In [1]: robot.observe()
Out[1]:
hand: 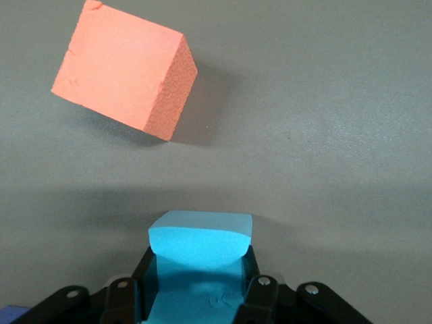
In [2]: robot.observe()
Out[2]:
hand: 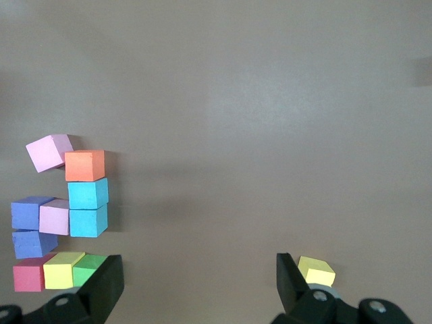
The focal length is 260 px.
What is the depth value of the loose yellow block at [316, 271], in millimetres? around 574 mm
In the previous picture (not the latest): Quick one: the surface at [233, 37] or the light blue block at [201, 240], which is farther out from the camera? the surface at [233, 37]
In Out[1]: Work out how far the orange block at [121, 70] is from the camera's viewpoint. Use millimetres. around 149 mm
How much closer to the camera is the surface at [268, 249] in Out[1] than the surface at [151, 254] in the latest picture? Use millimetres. 437 mm
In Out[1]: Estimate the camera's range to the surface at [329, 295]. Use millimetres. around 103 mm
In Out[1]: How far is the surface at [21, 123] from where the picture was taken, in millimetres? around 217 mm
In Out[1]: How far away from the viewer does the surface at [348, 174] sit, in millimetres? around 195 mm
